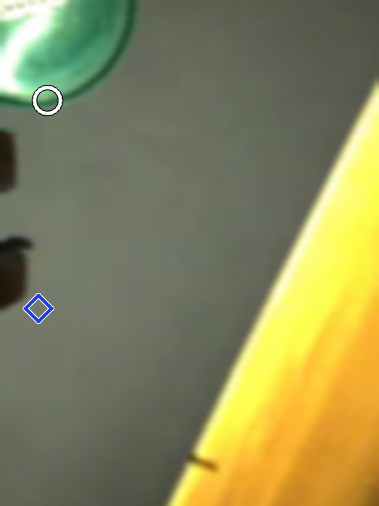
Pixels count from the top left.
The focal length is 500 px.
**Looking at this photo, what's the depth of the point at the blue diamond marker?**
around 30.4 centimetres

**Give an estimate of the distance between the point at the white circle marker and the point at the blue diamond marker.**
around 13.2 centimetres

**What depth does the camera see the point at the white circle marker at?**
around 26.3 centimetres

